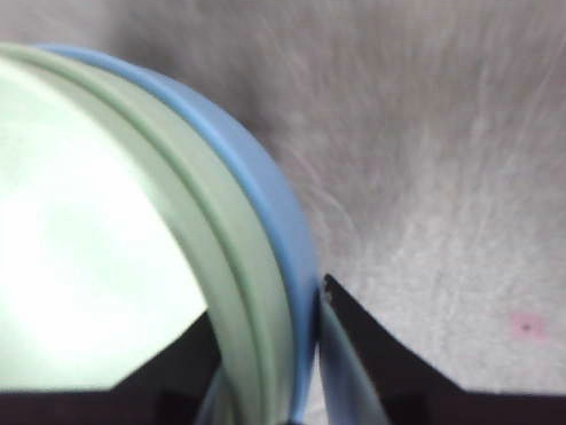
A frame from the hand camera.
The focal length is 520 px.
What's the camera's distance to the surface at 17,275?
Around 17.1 centimetres
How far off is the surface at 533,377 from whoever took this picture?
Around 17.9 centimetres
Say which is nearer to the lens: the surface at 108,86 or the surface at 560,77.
The surface at 108,86
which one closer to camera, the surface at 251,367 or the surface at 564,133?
The surface at 251,367
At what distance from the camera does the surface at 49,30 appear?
Around 22.6 centimetres
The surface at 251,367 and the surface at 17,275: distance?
Around 11.0 centimetres
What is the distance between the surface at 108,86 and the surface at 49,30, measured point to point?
Around 15.3 centimetres
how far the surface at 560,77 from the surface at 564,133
Around 1.9 centimetres
